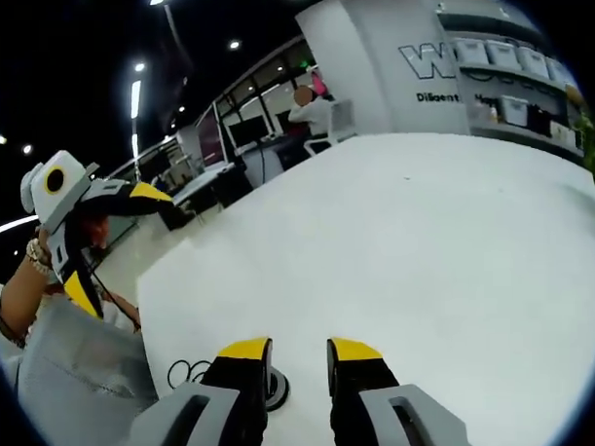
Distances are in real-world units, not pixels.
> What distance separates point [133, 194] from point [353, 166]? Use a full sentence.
The direct distance between point [133, 194] and point [353, 166] works out to 57.2cm.
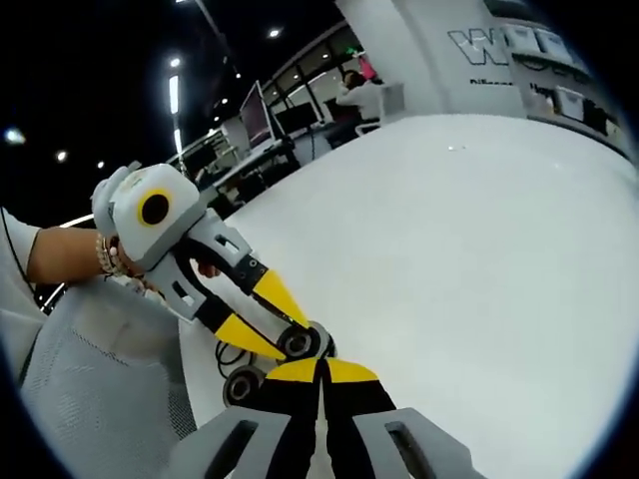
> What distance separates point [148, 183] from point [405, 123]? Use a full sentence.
The direct distance between point [148, 183] and point [405, 123] works out to 95.3cm.
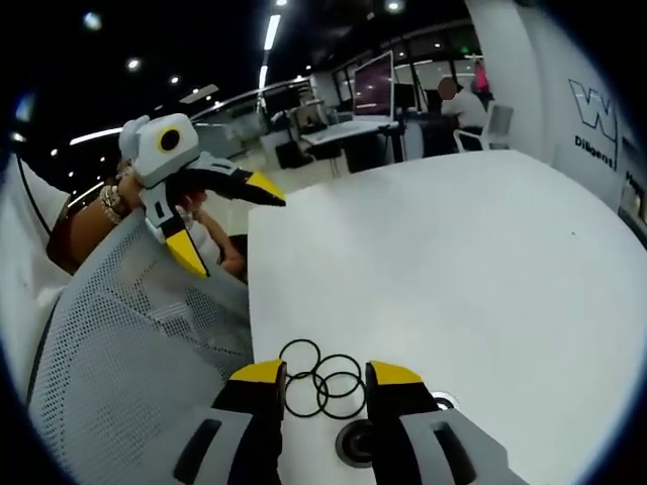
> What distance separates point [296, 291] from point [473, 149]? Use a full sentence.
The direct distance between point [296, 291] and point [473, 149] works out to 186.0cm.
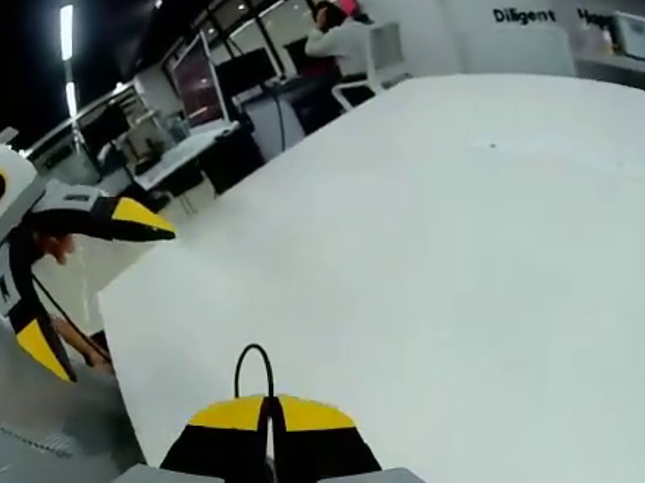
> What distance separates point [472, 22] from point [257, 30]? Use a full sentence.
The direct distance between point [472, 22] and point [257, 30] works out to 285.7cm.
